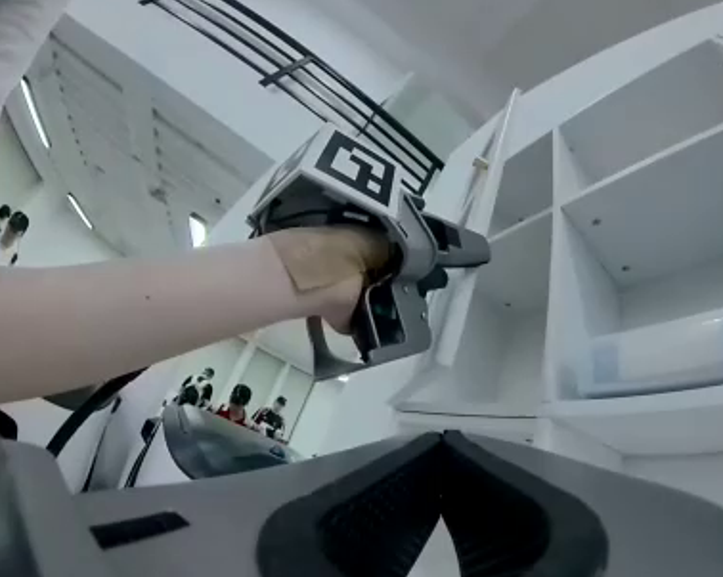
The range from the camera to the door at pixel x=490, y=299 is 0.63 meters.
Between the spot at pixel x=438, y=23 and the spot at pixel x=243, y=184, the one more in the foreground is the spot at pixel x=243, y=184.
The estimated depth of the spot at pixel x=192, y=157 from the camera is 2.21 meters.
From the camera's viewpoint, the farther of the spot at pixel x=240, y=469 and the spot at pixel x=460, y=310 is the spot at pixel x=240, y=469.
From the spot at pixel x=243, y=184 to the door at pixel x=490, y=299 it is 2.13 meters.
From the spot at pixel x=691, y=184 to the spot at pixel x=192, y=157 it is 2.85 meters.
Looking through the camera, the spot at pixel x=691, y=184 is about 0.21 meters away.
